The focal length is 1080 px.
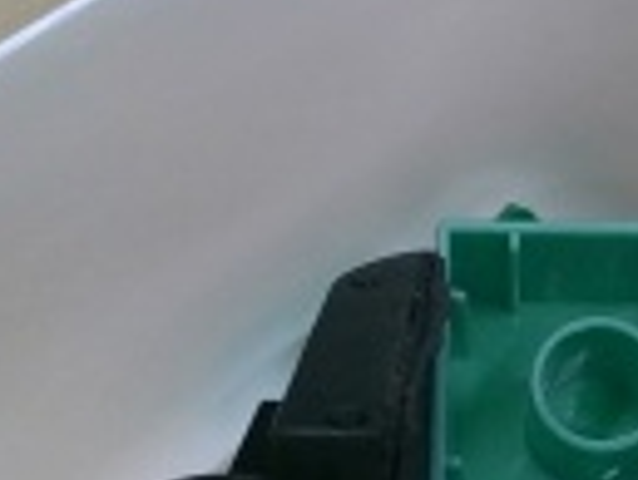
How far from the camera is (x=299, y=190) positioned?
9.87 inches

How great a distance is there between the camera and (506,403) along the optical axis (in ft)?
0.315

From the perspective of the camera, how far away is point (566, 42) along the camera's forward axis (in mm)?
265

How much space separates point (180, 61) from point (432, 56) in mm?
75

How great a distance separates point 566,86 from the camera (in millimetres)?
279

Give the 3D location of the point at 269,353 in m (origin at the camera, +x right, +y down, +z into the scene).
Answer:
(-0.012, 0.030, 0.287)

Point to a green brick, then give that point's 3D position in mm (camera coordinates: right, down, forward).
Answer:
[600,408], at (25, 15, 92)

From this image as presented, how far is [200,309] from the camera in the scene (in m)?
0.252

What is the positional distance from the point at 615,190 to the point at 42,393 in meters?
0.162

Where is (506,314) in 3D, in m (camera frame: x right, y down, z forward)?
(0.017, 0.007, 0.097)

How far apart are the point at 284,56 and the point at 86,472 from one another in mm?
110

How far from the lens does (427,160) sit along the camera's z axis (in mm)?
283

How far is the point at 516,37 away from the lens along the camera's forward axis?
0.262 metres

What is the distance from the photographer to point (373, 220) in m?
0.283

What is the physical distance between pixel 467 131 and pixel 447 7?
0.167 feet
